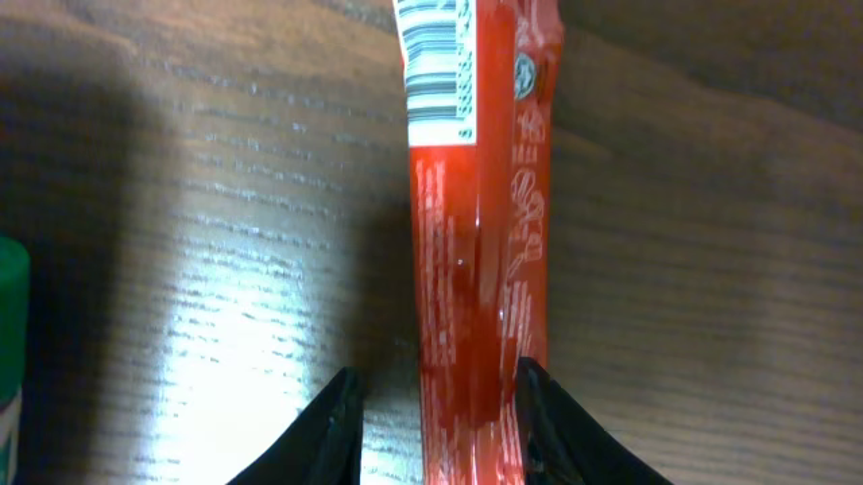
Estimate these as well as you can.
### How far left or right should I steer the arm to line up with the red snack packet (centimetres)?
Right by 0.9 cm.

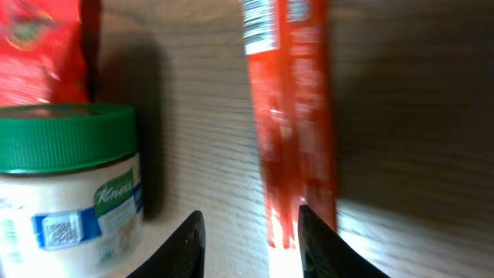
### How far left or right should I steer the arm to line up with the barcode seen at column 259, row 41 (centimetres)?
Right by 0.6 cm.

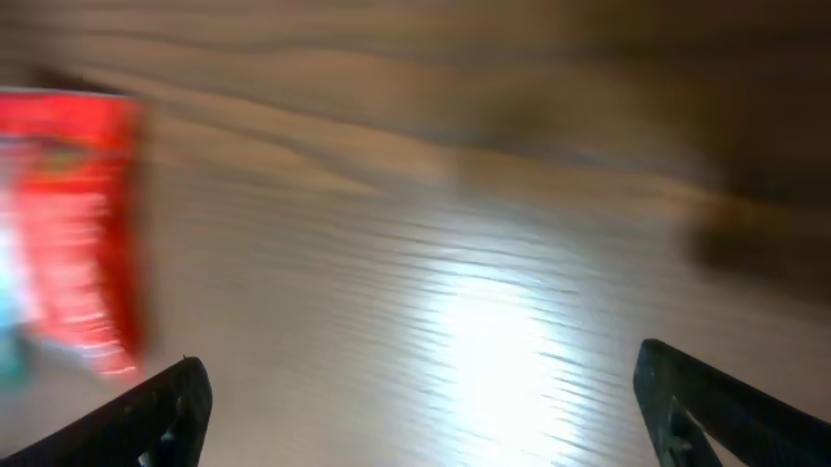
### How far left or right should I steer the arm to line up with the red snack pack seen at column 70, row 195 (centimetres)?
Left by 17.1 cm.

